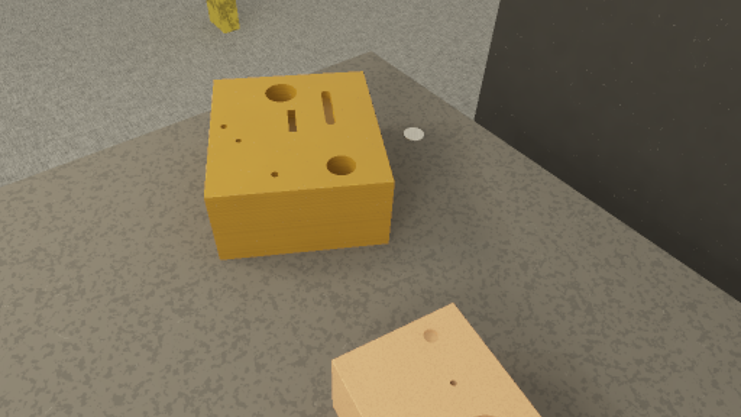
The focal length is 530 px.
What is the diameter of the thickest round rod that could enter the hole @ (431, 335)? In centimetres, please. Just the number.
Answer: 1.0
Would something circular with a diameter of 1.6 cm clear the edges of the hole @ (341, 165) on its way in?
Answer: Yes
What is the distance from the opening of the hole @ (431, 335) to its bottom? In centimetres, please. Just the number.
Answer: 0.4
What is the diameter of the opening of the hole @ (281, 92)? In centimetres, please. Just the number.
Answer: 3.1
